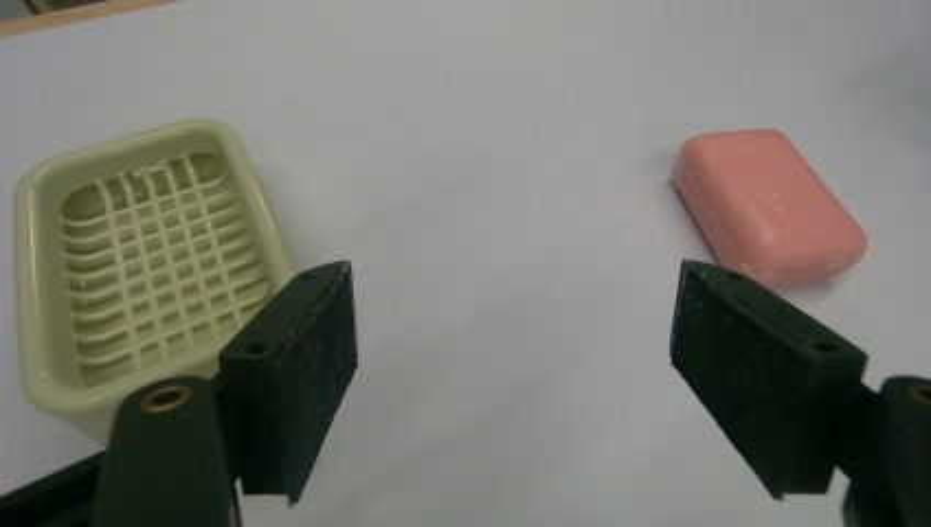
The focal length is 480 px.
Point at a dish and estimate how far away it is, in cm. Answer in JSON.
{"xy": [141, 264], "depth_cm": 18.6}
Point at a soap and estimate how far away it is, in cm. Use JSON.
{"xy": [765, 209], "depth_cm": 19.9}
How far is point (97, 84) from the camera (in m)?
0.273
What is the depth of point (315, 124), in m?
0.260
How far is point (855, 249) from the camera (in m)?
0.193
